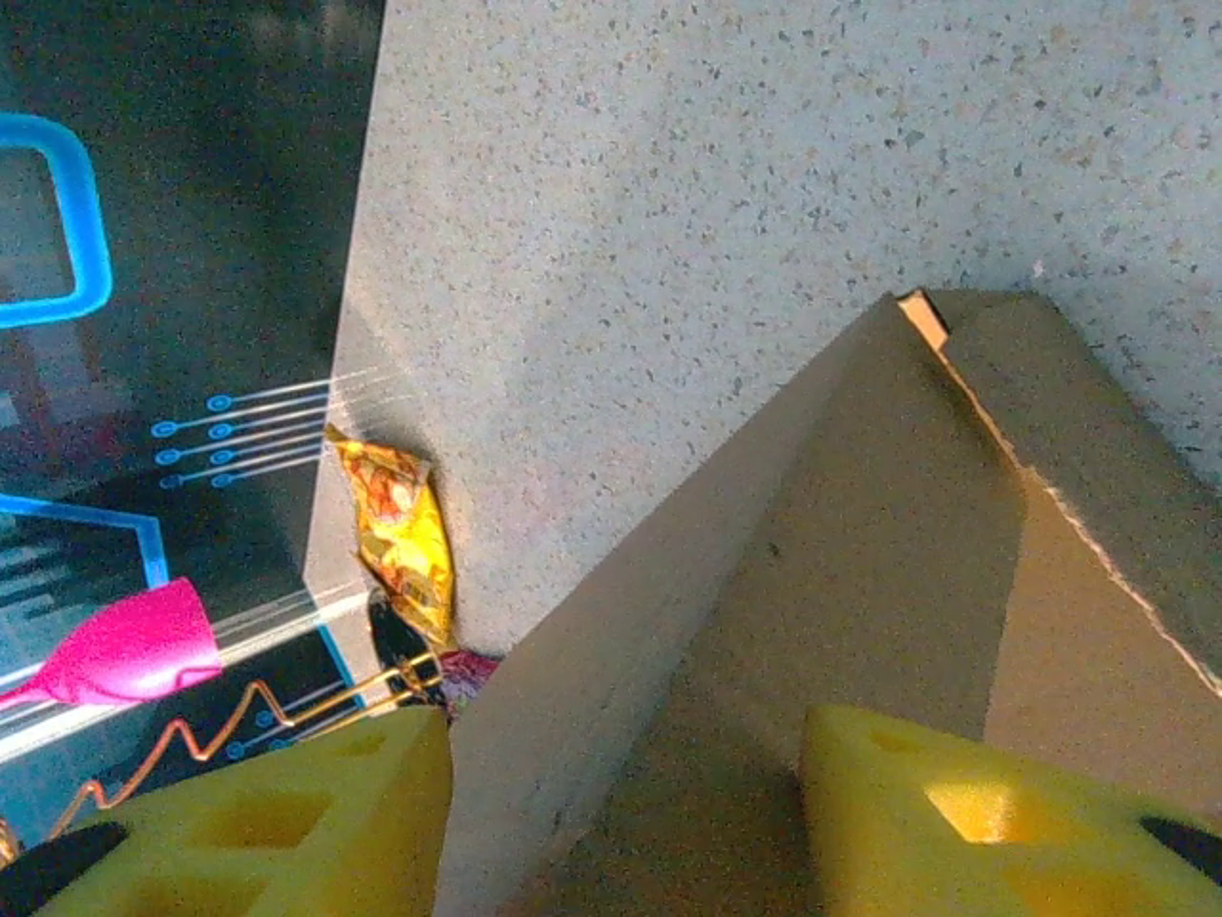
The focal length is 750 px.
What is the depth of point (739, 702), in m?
0.097
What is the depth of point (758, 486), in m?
0.128
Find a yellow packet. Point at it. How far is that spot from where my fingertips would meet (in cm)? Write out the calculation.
Where the fingertips would meet: at (624, 743), depth ≈ 9.3 cm
Yellow packet: at (401, 530), depth ≈ 51.4 cm
Forward = object depth - fingertip depth = 51.4 - 9.3 = 42.1 cm
Right of the fingertips ≈ -14.7 cm
Down from the fingertips ≈ 0.9 cm
Total distance = √(forward² + right² + down²) = √(42.1² + (-14.7)² + 0.9²) = 44.6 cm
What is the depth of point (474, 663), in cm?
51.6
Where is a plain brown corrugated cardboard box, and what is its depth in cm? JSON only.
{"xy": [919, 581], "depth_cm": 13.1}
